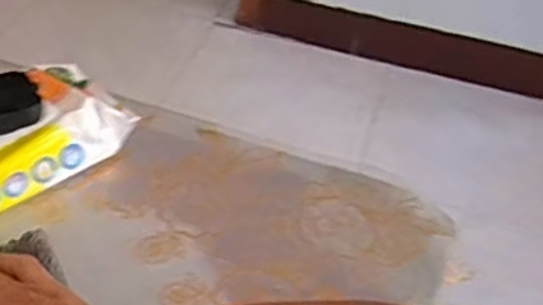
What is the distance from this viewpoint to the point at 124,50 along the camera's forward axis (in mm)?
2128

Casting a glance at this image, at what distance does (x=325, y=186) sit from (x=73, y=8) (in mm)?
1690

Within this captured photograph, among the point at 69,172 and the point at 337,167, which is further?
the point at 337,167

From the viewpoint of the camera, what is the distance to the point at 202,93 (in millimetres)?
2134

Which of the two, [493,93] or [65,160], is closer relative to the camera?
[65,160]

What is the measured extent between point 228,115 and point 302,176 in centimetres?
150.7

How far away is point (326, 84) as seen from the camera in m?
2.088

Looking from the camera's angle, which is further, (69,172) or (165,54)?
(165,54)

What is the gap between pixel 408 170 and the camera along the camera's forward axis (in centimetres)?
199.7

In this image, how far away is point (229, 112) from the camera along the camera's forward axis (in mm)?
2117

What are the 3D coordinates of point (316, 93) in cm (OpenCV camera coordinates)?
(11.5, -15.5, 209.3)

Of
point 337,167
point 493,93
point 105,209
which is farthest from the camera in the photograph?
point 493,93

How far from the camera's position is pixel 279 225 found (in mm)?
580

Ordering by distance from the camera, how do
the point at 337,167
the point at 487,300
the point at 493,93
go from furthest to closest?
the point at 493,93
the point at 487,300
the point at 337,167

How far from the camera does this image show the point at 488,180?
1920 mm

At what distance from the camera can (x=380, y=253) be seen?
572 millimetres

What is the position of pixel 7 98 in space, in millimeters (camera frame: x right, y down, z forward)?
(-188, -39, 532)

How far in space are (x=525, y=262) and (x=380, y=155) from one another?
0.457 metres

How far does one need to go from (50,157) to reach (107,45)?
1624mm

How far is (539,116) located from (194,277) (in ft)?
5.478

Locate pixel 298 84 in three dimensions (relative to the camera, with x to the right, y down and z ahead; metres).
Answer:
(0.068, -0.180, 2.103)

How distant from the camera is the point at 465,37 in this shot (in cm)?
206.4

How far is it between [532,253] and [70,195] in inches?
52.13
